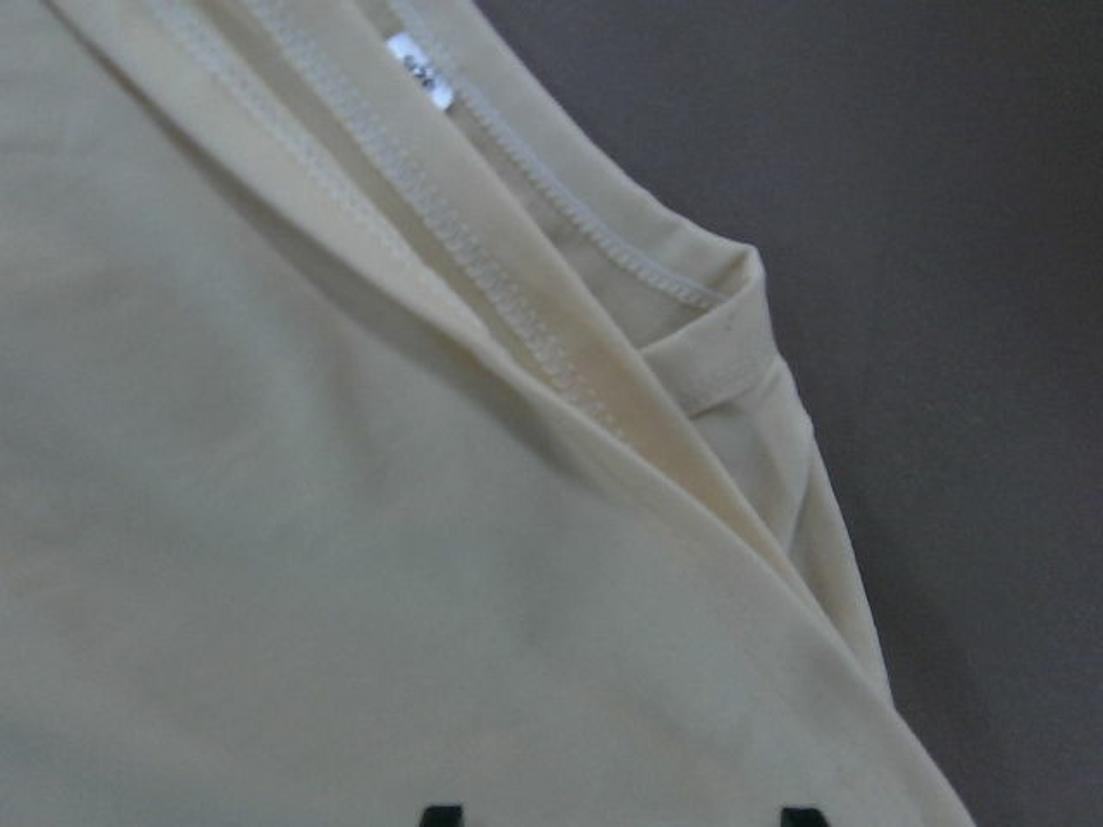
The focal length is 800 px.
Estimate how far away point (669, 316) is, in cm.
18.0
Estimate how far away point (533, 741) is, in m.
0.179
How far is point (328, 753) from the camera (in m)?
0.182
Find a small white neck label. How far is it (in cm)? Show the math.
Location: (404, 47)
Edges: (393, 34), (450, 103)
Size in the image = sqrt((450 - 393)^2 + (103 - 34)^2) = 89 px
Real size ≈ 2.0 cm
Distance = focal length * real size / size in the image = 800 * 2.0 / 89 = 18.0 cm
